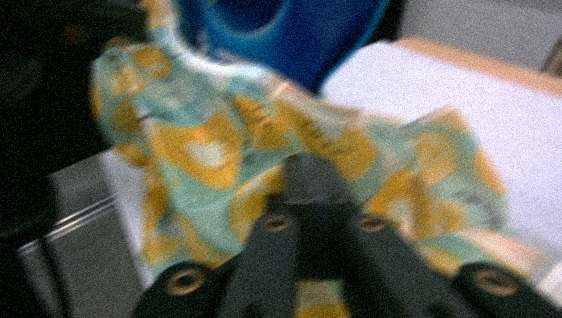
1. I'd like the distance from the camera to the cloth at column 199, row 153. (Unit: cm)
14.4
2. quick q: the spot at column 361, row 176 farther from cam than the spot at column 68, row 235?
no
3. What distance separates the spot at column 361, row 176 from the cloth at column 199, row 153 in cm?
7.8
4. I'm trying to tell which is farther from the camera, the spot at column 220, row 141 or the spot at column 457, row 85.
spot at column 457, row 85
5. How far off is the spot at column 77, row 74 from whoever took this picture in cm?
104.7
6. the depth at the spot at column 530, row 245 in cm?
22.0
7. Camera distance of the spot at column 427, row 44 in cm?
53.7
